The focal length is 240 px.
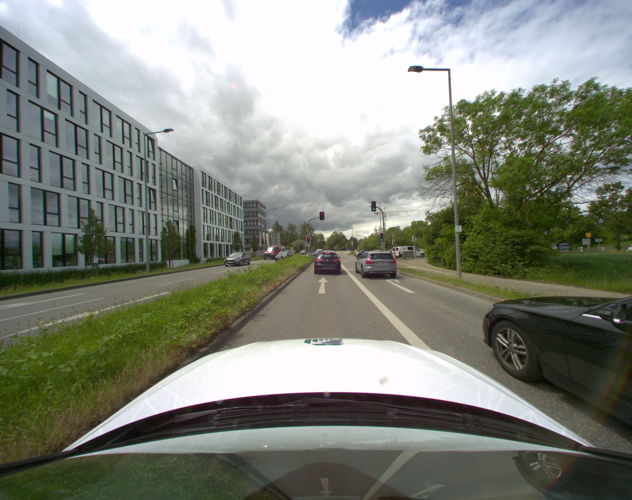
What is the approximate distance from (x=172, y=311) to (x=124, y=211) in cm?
3184

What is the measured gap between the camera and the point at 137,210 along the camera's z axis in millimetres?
29970

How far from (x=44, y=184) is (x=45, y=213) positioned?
8.00 feet

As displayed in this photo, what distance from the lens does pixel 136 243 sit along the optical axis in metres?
29.7

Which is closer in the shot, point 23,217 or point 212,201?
point 23,217

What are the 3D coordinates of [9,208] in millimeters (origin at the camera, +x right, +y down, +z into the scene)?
(-23269, -2974, 17720)

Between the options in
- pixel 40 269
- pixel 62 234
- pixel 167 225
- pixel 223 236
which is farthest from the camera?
pixel 223 236

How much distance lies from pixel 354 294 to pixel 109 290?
10.7 m

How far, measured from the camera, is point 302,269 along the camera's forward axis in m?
17.5

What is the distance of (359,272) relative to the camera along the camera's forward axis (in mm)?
15684

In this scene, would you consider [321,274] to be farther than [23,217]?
No

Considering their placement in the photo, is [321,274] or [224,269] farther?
[224,269]

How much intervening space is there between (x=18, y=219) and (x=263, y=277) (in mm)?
23951

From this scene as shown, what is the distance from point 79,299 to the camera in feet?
27.4

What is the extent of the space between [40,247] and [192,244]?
966 inches

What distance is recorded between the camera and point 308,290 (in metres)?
9.21

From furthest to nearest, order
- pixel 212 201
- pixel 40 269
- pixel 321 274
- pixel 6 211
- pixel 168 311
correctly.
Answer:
pixel 212 201, pixel 40 269, pixel 6 211, pixel 321 274, pixel 168 311

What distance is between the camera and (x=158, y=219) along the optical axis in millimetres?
33744

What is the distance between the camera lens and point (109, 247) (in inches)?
807

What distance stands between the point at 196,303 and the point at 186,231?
43.9m

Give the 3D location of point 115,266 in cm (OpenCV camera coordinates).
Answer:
(-2291, 194, 2649)

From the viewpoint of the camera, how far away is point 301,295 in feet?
26.9

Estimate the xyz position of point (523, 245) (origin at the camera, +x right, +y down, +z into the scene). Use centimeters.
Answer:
(1254, -18, 1463)
